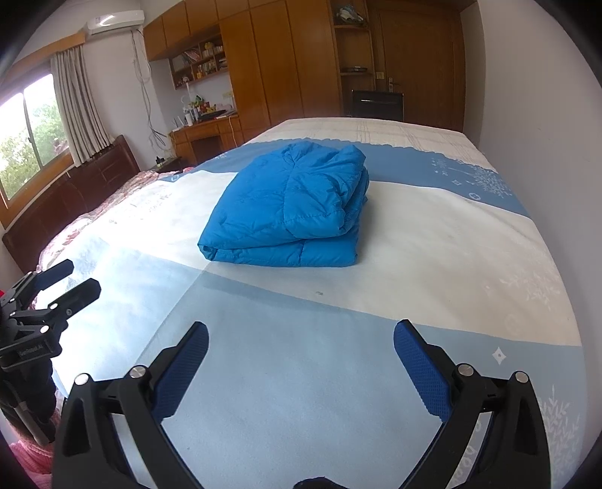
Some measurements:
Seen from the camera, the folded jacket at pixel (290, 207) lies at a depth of 12.5 in.
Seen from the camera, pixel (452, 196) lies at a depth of 17.5 in.
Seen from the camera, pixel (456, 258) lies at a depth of 12.4 in.
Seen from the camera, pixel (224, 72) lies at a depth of 84.0 in.
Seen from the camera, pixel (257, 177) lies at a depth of 15.9 in.
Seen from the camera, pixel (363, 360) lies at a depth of 9.0 in.
